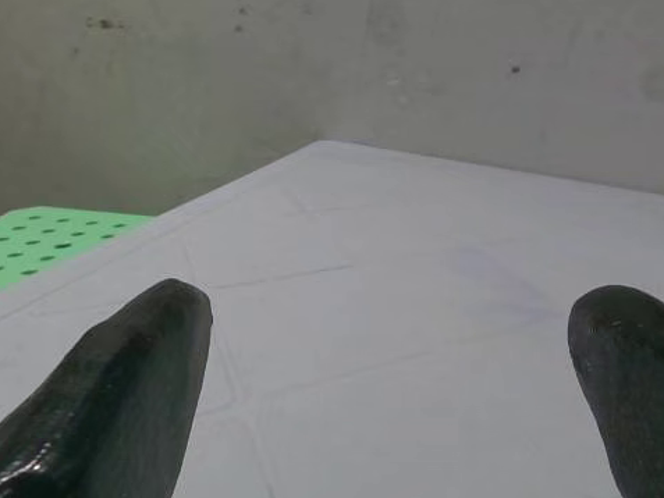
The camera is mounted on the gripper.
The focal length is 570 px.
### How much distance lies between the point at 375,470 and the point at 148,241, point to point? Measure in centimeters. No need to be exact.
25 centimeters.

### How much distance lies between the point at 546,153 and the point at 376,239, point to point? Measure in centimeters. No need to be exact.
52 centimeters.

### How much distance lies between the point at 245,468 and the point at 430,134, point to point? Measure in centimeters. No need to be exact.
72 centimeters.

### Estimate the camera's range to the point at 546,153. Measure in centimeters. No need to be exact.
86 centimeters.

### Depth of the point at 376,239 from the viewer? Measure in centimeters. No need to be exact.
45 centimeters.

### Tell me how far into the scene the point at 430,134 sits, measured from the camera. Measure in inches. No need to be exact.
34 inches.

